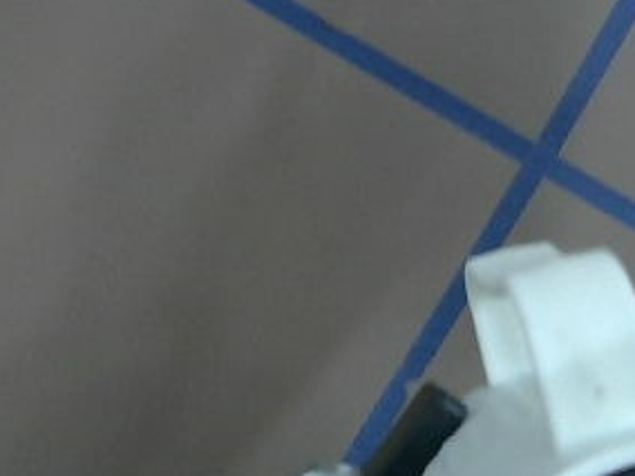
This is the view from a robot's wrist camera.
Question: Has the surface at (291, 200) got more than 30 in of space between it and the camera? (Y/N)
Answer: N

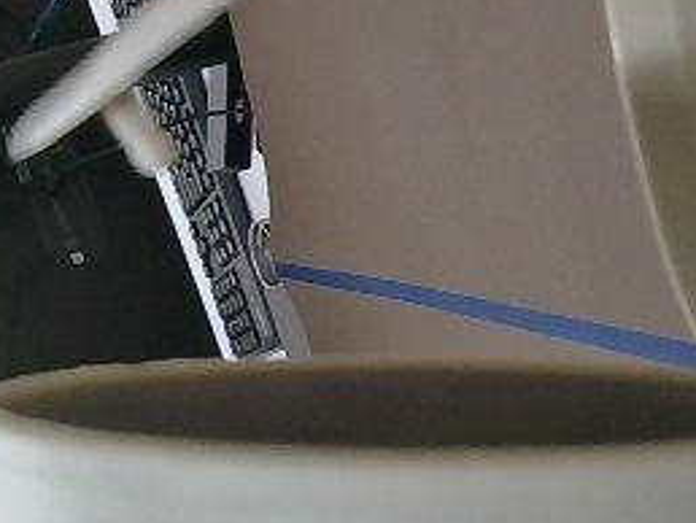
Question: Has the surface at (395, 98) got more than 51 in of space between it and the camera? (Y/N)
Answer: N

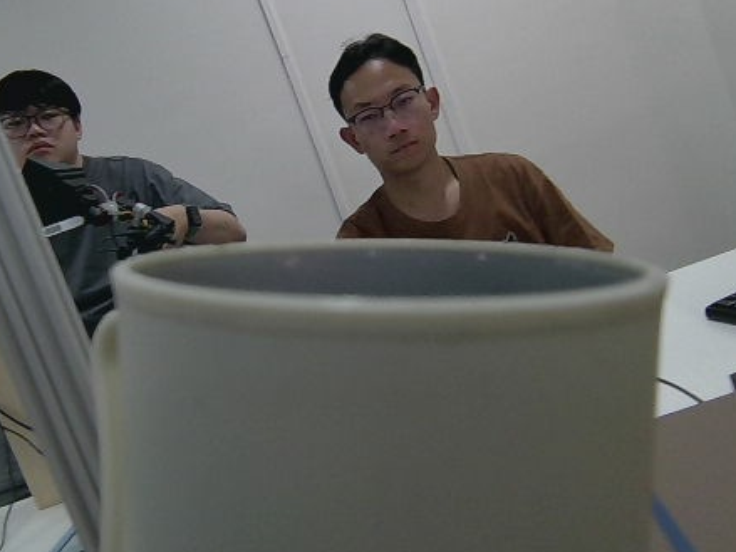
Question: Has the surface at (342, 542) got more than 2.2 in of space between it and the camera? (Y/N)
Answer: Y

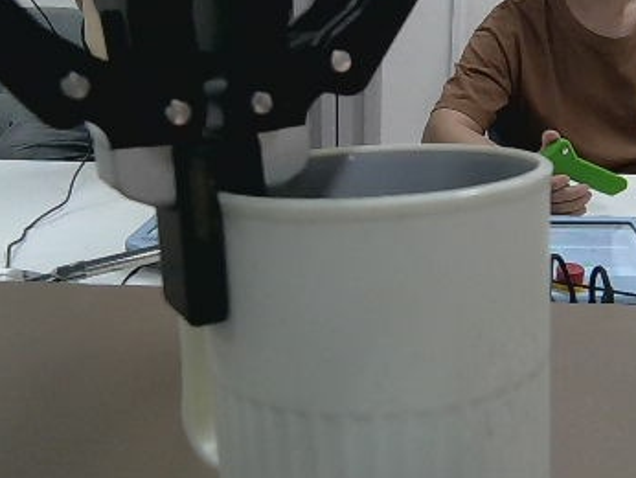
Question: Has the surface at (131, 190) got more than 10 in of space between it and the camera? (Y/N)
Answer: N

